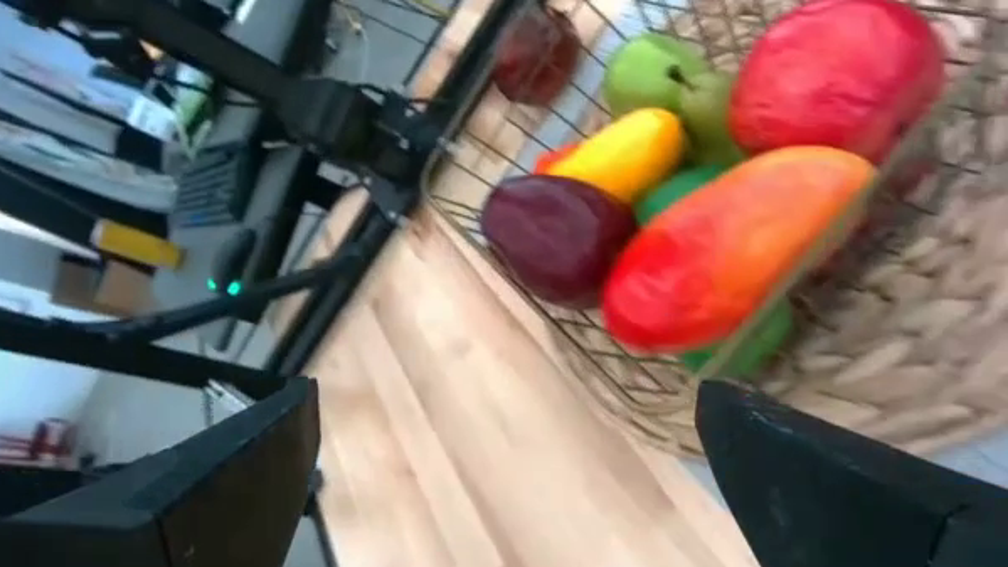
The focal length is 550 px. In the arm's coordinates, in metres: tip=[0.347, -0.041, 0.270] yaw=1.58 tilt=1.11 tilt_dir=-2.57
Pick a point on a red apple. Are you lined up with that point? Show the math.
Red apple: at (842, 74)
Where the gripper would land if lowered straight down: (874, 520)
Error right in the image ≈ 0.066 m (as if seen from straight overhead; perspective puts the point's pixel left of the landing spot)
Error up in the image ≈ 0.156 m
Image right, in the arm's axes = (cos(yaw), sin(yaw)) = (cos(1.58), sin(1.58)) = (-0.009, 1.000)
Image up, in the arm's axes = (-sin(yaw), cos(yaw)) = (-1.000, -0.009)
Move = error right * image right + error up * image up = 0.066 * (-0.009, 1.000) + 0.156 * (-1.000, -0.009) = (-0.157, 0.065) m
New position = tip + move = (0.347, -0.041) + (-0.157, 0.065) = (0.190, 0.024) m
Distance to move = sqrt((-0.157)^2 + 0.065^2) = 0.170 m
Lined up (within 0.02 m)? 0.170 >= 0.02, so no
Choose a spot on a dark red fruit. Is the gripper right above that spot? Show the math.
Dark red fruit: at (557, 226)
Where the gripper would land if lowered straight down: (874, 520)
Error right in the image ≈ -0.062 m
Error up in the image ≈ 0.133 m
Image right, in the arm's axes = (cos(yaw), sin(yaw)) = (cos(1.58), sin(1.58)) = (-0.009, 1.000)
Image up, in the arm's axes = (-sin(yaw), cos(yaw)) = (-1.000, -0.009)
Move = error right * image right + error up * image up = -0.062 * (-0.009, 1.000) + 0.133 * (-1.000, -0.009) = (-0.132, -0.063) m
New position = tip + move = (0.347, -0.041) + (-0.132, -0.063) = (0.215, -0.104) m
Distance to move = sqrt((-0.132)^2 + (-0.063)^2) = 0.146 m
Lined up (within 0.02 m)? 0.146 >= 0.02, so no
